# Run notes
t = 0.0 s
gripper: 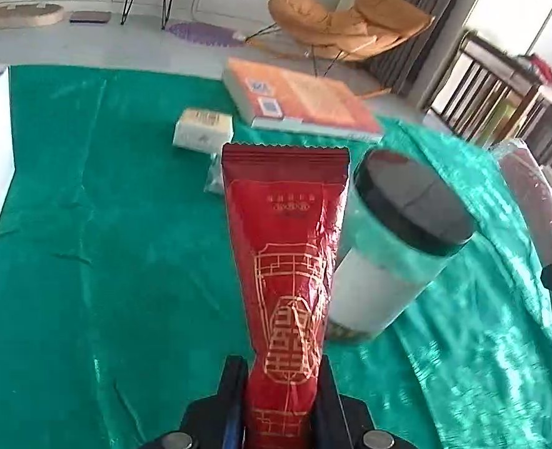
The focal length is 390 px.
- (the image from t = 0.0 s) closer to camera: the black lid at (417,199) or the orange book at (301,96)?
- The black lid
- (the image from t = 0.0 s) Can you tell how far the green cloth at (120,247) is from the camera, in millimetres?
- 239 mm
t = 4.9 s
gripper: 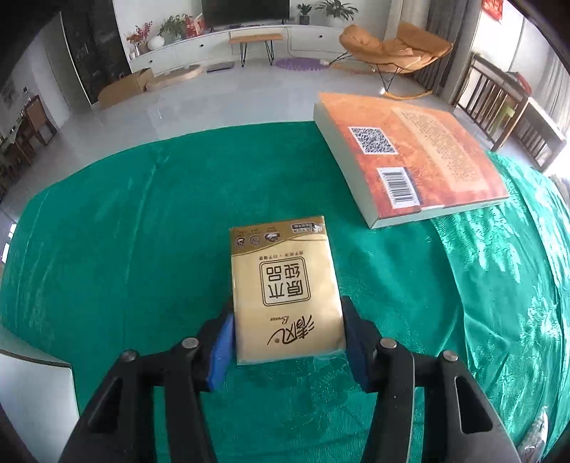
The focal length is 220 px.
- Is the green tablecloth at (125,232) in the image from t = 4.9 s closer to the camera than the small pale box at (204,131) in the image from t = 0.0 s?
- Yes
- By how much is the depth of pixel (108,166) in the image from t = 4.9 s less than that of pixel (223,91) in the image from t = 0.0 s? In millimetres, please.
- 301 mm
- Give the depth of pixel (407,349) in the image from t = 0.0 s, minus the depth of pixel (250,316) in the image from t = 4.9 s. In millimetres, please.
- 164 mm
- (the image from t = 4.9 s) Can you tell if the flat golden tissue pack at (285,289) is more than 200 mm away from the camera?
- No
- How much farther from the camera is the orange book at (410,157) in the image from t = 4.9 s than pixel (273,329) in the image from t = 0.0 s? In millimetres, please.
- 41 mm
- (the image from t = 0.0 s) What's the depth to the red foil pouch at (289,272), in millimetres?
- 104 mm
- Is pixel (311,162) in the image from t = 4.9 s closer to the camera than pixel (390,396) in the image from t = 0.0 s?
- Yes
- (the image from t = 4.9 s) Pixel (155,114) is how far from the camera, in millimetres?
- 1189 mm
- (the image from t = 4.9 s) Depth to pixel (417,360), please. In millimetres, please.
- 67 mm
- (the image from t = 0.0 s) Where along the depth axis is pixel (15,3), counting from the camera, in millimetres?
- 1874 mm
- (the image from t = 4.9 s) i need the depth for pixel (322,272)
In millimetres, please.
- 100 mm
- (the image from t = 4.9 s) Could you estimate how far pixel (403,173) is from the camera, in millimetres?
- 131 mm
